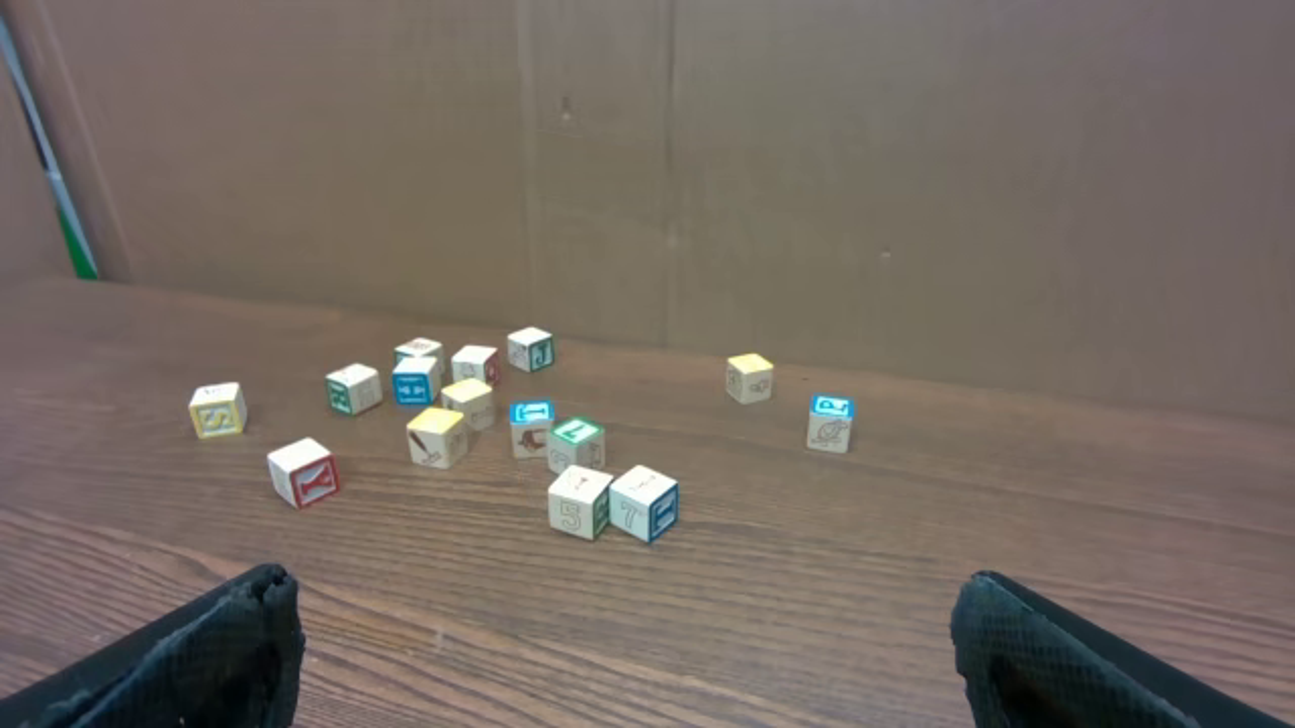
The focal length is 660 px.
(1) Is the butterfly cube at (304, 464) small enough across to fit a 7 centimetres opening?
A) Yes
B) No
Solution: A
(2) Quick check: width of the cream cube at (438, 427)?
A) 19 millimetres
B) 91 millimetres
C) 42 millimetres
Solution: C
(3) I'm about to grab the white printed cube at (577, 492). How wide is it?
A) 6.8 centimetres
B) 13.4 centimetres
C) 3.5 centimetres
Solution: C
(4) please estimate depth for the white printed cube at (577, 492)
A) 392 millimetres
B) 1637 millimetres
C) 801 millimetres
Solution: A
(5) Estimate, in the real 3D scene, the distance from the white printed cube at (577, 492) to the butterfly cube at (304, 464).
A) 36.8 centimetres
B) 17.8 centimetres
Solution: B
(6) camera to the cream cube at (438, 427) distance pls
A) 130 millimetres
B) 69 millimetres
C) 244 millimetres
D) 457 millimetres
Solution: D
